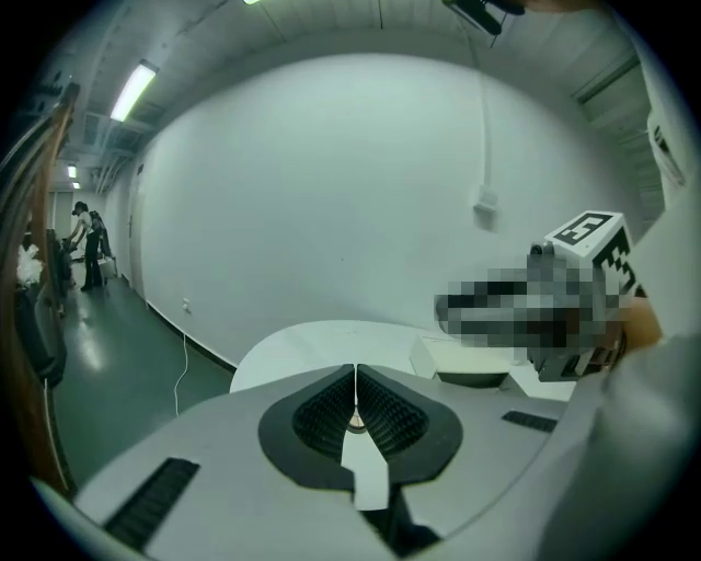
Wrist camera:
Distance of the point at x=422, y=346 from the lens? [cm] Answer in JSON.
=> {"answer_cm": 39.2}
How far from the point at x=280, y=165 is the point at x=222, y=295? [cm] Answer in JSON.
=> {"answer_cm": 80.0}
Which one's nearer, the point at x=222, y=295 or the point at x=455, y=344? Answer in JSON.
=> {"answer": "point at x=455, y=344"}
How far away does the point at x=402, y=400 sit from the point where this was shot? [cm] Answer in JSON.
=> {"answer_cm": 6.6}
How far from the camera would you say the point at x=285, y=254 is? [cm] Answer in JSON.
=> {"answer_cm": 71.6}
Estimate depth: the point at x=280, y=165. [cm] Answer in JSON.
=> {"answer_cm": 63.9}
